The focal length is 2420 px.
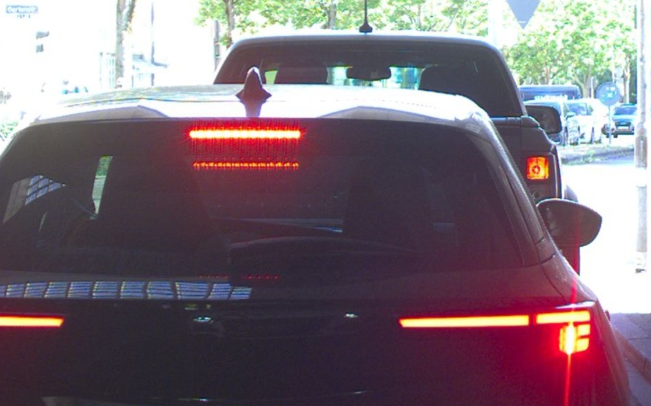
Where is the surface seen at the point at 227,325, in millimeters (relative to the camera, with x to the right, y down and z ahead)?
(-203, 250, 5027)

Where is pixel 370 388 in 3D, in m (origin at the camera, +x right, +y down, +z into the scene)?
(0.09, 0.38, 5.01)

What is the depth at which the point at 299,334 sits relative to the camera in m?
5.01

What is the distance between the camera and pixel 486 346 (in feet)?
16.7

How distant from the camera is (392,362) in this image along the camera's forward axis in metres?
5.08

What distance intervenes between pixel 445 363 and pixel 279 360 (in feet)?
1.13

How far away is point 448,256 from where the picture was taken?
5083 mm

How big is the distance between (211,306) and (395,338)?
39cm

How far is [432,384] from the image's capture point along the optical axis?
5.03 meters

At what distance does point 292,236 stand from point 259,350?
31 centimetres

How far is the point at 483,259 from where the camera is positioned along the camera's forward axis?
521 centimetres

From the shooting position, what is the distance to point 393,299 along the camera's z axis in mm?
5053

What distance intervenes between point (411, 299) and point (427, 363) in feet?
0.44

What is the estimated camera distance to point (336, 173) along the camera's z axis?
5.40 metres

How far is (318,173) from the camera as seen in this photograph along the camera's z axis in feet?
17.7

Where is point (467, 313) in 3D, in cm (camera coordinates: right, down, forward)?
(30, 23, 509)

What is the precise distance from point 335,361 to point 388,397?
5.3 inches

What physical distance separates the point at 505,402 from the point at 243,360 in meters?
0.56
